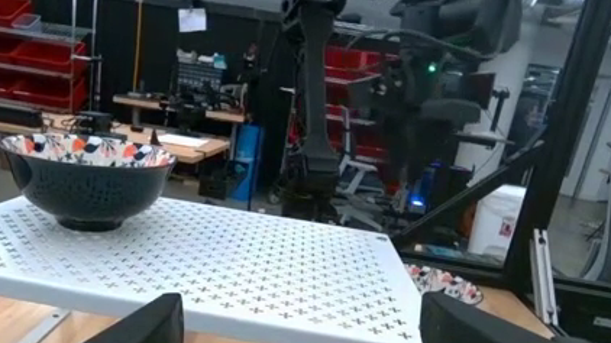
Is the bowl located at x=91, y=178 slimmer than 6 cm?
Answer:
Nope.
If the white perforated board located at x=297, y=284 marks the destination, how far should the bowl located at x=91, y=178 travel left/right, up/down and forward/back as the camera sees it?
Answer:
Right by 12.8 cm, down by 6.6 cm, forward by 0.0 cm.
